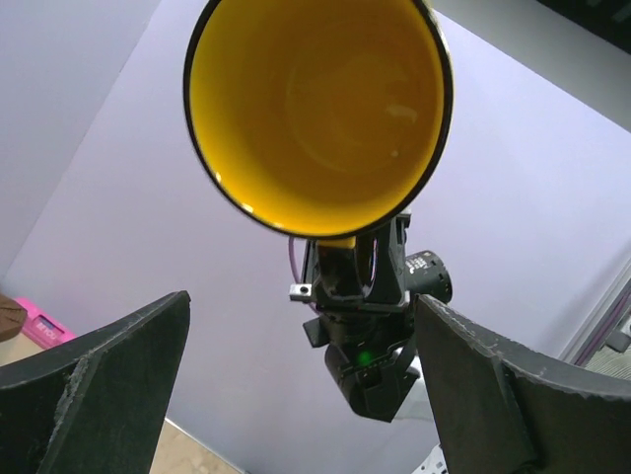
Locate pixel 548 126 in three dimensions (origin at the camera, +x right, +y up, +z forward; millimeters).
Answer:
(409, 204, 687)

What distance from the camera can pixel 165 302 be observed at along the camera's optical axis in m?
0.131

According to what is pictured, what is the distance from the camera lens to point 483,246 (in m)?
0.708

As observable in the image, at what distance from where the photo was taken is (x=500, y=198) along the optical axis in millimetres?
701

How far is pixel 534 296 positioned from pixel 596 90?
67.33 inches

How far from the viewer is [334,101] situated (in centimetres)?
17.8

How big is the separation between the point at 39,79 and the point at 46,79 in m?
0.012

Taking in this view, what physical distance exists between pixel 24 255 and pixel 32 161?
228 mm

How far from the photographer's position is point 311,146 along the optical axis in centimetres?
17.7

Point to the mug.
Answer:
[315,98]

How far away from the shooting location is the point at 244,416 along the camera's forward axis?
2.534 feet

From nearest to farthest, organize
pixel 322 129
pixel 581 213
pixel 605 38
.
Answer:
pixel 322 129
pixel 581 213
pixel 605 38

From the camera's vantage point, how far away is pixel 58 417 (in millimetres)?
74

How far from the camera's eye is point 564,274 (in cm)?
69.8

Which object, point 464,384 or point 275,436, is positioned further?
point 275,436

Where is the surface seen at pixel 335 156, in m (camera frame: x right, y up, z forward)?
(0.006, 0.039, 0.178)

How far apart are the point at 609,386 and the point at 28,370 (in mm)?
110

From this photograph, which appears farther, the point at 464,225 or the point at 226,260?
the point at 226,260
